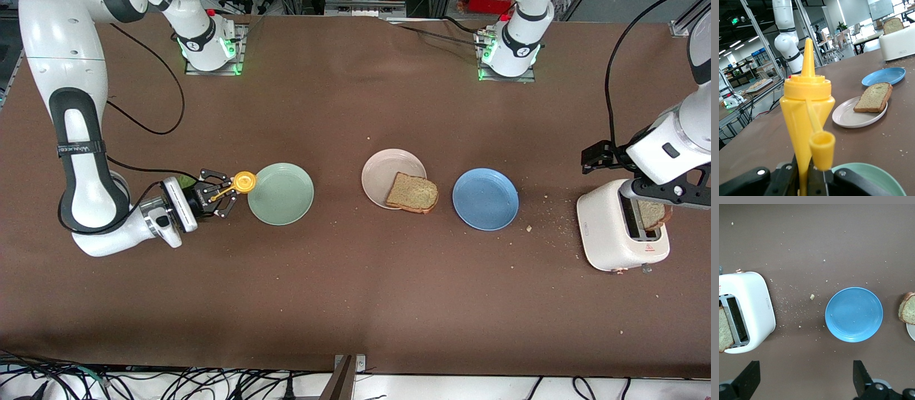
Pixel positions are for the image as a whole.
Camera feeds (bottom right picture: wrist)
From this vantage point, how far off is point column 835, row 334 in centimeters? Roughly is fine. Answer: 56
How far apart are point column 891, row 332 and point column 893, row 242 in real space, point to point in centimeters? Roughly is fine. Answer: 31
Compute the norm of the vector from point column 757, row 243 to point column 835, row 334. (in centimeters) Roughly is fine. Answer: 41
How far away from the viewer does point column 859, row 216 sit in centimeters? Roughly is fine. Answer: 50
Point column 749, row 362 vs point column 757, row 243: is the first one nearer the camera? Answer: No.
